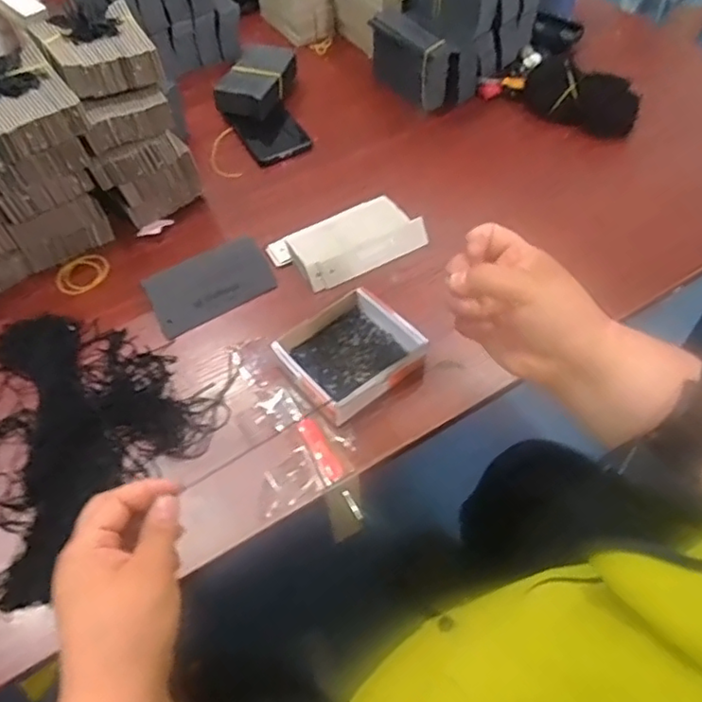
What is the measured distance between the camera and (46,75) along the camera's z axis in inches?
23.85

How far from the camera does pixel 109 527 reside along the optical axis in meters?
0.36

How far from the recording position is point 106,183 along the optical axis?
2.193 feet

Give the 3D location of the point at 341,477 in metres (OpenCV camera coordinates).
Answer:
(-0.008, 0.108, 0.525)

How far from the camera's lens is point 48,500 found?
0.52 m

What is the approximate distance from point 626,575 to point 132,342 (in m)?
0.51

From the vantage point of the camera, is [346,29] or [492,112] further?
[346,29]

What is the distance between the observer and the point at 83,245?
71.0 centimetres

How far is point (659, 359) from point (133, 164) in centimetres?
54.9

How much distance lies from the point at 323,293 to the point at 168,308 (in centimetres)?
16.2

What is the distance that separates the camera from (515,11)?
2.652ft

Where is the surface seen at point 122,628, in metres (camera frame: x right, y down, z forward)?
(-0.121, 0.147, 0.327)

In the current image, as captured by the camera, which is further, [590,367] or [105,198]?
[105,198]

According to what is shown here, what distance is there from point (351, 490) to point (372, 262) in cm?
25.8

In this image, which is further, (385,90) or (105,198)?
(385,90)

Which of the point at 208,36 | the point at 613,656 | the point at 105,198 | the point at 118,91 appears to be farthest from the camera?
the point at 208,36

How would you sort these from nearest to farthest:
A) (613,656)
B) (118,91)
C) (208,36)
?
(613,656) < (118,91) < (208,36)

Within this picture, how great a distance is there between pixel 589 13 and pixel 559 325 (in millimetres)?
785

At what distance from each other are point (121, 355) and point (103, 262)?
14.4 cm

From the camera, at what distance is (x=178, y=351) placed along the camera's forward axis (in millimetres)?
617

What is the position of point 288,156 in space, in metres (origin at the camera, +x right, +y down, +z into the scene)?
(-0.081, -0.250, 0.791)

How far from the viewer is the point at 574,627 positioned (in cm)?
28.9

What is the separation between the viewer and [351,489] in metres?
0.52
